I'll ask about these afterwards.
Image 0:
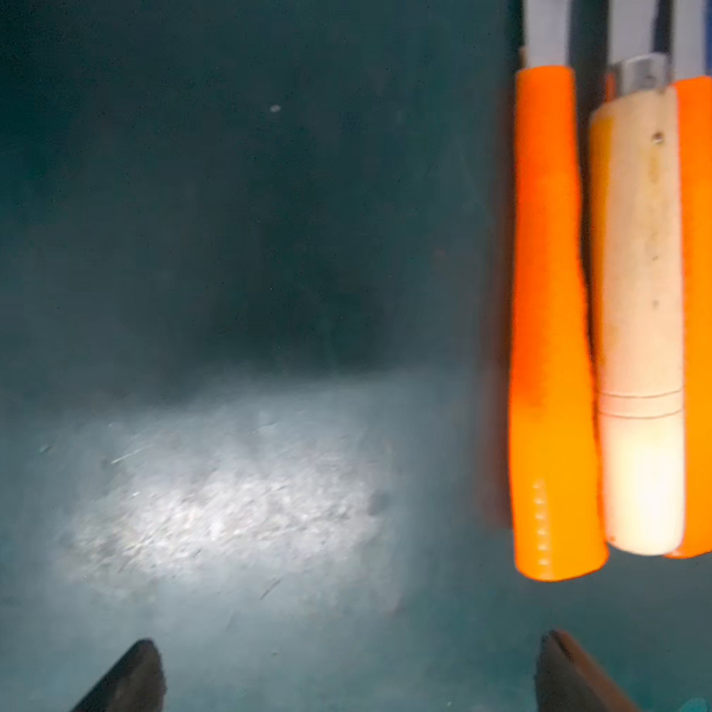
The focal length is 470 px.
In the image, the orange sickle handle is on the right.
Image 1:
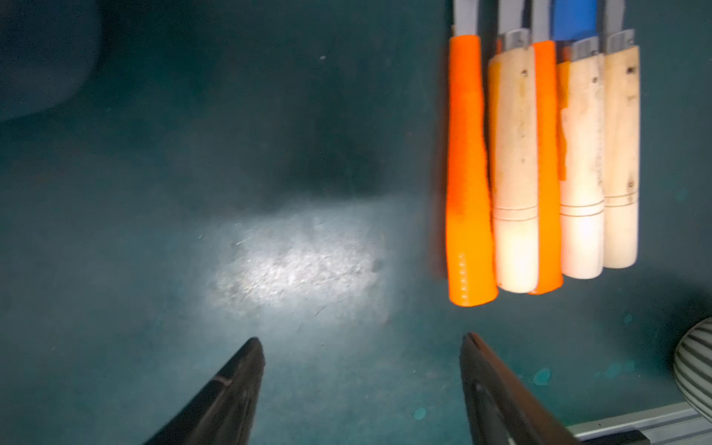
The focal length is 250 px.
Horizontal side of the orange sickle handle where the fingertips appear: left
